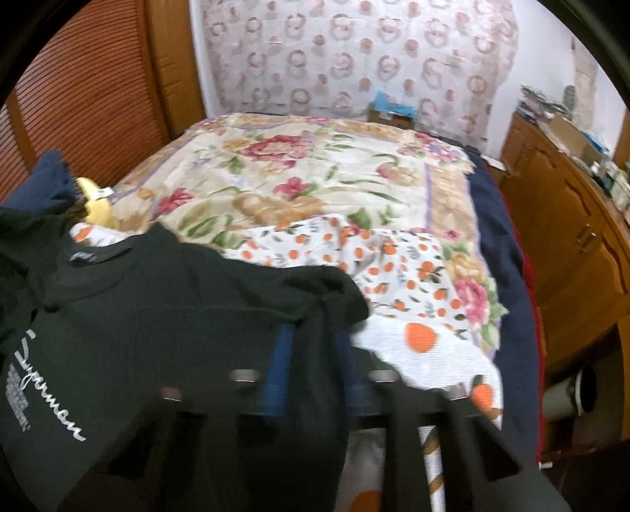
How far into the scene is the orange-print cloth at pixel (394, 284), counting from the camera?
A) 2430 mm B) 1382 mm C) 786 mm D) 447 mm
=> D
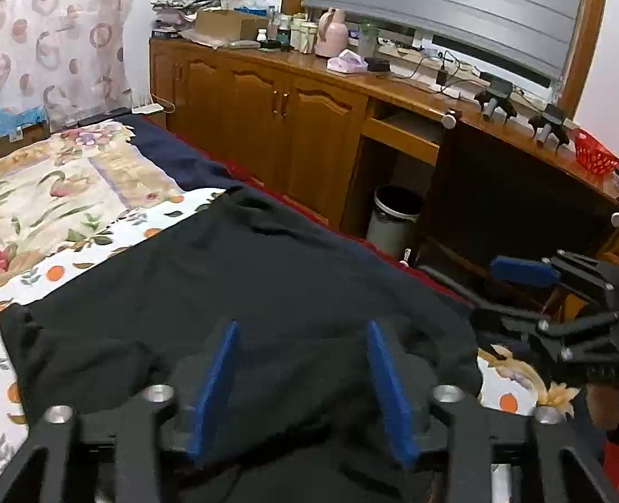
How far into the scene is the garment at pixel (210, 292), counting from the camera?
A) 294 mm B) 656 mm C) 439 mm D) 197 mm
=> A
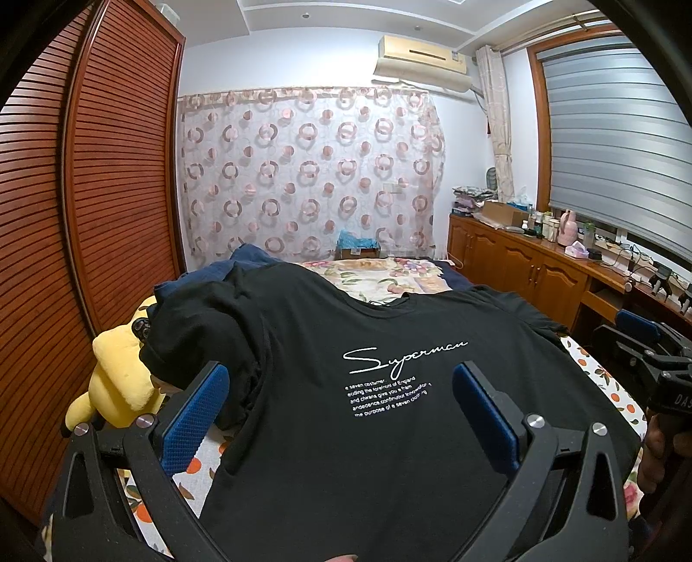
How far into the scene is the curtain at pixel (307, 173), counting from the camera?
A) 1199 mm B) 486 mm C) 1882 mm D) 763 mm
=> C
